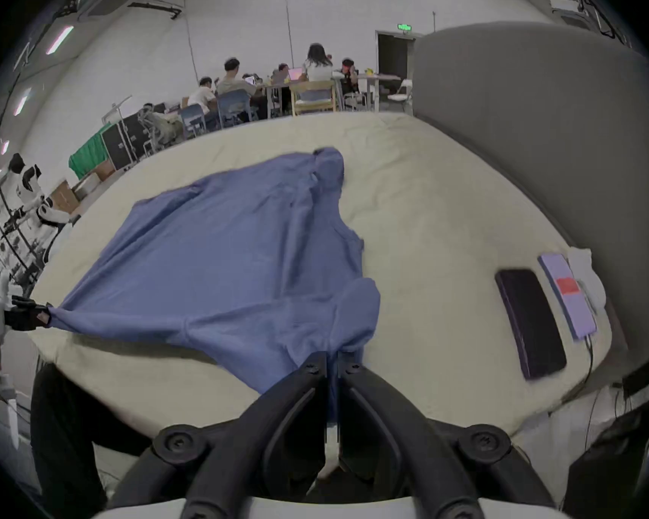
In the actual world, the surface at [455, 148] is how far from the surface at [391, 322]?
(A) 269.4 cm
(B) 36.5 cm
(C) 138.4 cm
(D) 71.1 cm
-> (D)
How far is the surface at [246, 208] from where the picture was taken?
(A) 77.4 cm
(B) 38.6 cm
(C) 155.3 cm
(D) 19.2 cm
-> (B)
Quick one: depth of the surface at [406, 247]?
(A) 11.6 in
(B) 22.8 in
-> (A)
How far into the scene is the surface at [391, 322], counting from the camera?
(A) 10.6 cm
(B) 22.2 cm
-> (B)
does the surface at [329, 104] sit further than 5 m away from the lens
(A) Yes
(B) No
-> (B)
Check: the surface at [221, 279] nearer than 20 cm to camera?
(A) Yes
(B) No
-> (B)
